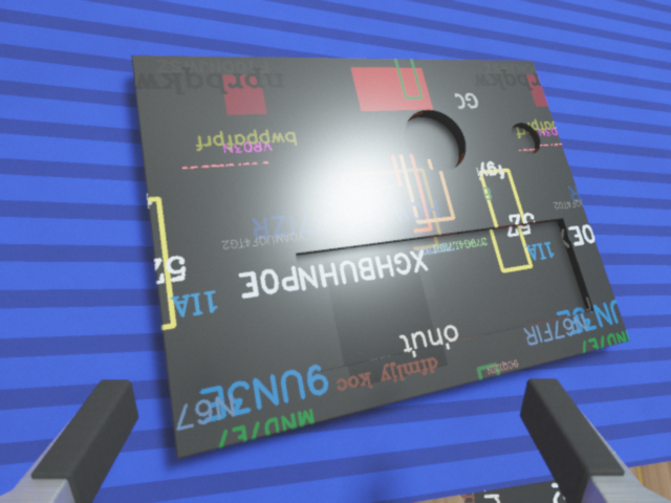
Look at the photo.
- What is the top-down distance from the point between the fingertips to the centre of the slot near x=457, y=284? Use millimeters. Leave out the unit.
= 76
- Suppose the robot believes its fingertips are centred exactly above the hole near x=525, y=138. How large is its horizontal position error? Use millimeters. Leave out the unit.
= 157
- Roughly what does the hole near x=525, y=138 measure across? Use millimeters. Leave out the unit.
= 17
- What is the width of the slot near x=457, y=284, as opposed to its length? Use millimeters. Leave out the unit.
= 44
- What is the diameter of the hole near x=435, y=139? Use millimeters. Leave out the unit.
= 31
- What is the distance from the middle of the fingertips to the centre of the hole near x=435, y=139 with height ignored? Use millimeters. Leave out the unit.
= 122
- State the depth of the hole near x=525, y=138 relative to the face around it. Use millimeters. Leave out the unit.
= 4
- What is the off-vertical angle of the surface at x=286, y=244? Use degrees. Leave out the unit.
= 90
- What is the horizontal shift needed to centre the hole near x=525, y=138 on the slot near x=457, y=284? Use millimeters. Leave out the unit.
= 86
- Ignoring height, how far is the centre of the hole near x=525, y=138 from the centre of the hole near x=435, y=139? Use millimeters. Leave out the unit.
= 49
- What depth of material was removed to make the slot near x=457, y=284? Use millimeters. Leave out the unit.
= 4
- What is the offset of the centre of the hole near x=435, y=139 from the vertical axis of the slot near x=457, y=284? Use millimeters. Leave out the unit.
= 66
